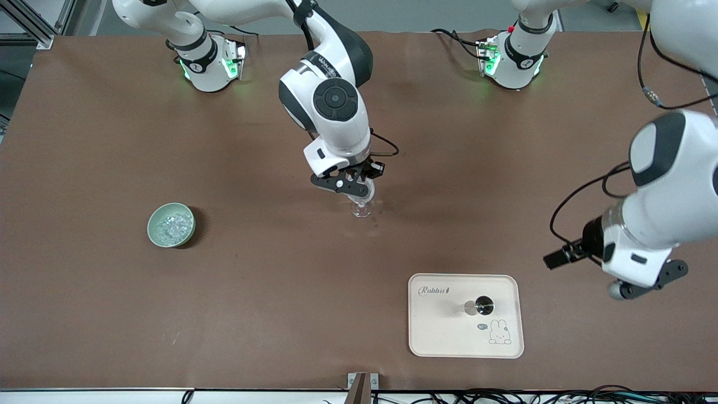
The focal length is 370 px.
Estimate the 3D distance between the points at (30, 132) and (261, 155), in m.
0.805
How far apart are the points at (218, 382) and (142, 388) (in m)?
0.201
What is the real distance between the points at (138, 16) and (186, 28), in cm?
14.2
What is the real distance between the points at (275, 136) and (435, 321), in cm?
76.4
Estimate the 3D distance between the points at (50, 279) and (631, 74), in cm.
198.5
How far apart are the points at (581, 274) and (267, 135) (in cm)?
104.8
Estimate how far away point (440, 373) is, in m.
0.966
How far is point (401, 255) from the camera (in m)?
1.081
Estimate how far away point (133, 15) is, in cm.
93.4
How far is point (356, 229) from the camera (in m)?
1.112
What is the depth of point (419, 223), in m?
1.114
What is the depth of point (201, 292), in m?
1.053
